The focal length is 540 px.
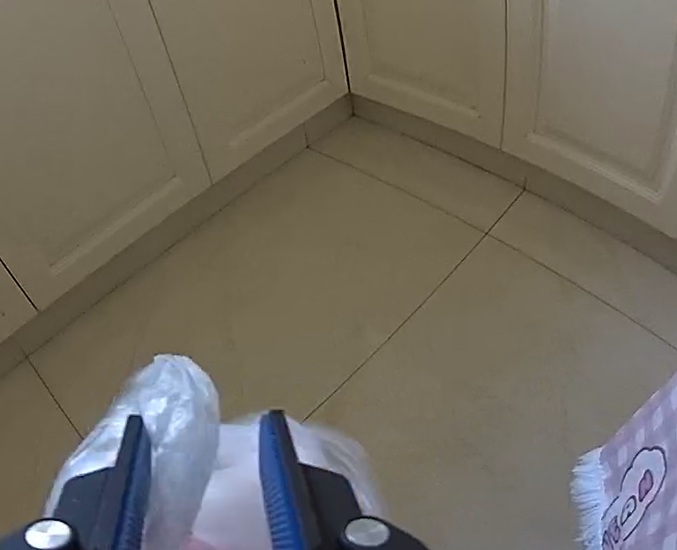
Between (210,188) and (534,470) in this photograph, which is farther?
(210,188)

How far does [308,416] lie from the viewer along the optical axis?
2.683 feet

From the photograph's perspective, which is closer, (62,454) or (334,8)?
(62,454)

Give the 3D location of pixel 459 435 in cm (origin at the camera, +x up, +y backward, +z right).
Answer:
(-23.4, -77.8, 18.9)

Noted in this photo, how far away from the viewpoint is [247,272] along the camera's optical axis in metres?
1.030

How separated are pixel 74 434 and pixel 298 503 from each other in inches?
34.50

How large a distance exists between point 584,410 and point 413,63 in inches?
29.65

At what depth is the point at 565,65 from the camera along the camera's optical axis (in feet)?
2.800

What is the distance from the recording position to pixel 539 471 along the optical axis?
2.384ft

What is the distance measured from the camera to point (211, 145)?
1.040m

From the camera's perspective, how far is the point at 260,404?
838mm

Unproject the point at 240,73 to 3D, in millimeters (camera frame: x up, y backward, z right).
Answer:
(396, -1007, -178)

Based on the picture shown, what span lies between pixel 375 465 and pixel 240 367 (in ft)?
0.938

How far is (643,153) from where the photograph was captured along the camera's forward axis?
33.29 inches

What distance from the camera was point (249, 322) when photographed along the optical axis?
95.0cm

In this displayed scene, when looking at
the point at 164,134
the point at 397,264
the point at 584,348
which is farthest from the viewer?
the point at 397,264

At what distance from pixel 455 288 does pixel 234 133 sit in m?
0.532

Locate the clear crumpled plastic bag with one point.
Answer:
[172, 464]
